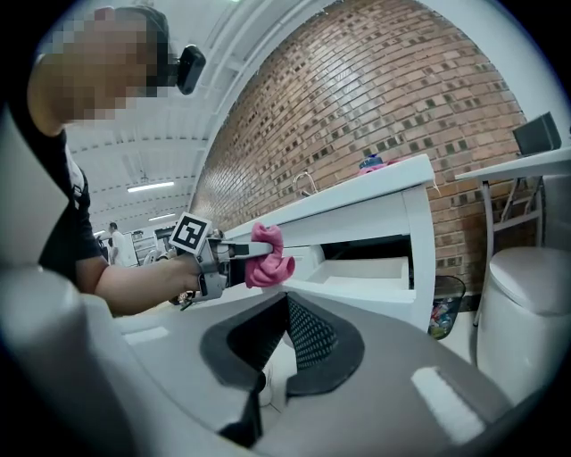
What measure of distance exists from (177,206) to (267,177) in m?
5.233

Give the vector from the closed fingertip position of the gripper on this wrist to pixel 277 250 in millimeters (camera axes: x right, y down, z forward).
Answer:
(-12, -4, 165)

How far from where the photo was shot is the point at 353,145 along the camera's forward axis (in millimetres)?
643

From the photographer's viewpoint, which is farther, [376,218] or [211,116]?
[211,116]

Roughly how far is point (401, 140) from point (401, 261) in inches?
24.18

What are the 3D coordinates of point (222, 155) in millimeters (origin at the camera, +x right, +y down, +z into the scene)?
(-988, -1087, 1815)

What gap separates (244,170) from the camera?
144.8cm

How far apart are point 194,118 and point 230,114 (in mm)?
957

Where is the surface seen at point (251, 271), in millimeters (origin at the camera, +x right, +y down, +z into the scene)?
(-71, 89, 253)

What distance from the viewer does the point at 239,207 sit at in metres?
1.704

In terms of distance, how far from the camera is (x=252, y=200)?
1.454 m

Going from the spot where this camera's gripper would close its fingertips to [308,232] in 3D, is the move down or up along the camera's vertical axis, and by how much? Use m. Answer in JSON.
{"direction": "up", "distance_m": 0.034}

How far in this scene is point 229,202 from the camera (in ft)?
6.232

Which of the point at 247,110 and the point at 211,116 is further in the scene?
the point at 211,116

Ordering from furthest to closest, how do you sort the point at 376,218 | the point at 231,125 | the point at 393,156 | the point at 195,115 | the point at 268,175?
the point at 195,115 > the point at 231,125 > the point at 268,175 > the point at 393,156 > the point at 376,218

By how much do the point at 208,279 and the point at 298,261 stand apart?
0.332 metres

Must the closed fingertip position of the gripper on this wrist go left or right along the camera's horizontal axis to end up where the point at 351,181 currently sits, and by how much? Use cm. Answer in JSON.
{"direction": "right", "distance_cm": 14.6}

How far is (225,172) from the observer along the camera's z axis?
1838 mm

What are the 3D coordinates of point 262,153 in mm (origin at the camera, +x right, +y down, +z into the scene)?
(-230, -688, 1175)

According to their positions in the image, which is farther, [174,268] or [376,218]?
[376,218]

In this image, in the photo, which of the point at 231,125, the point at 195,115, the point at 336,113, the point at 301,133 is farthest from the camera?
the point at 195,115

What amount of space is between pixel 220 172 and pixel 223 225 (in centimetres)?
91.8

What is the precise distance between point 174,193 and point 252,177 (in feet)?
14.495

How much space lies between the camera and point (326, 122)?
709 millimetres

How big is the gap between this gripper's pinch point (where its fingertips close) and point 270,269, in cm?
14.8

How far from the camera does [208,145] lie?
2225mm

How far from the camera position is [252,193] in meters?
1.423
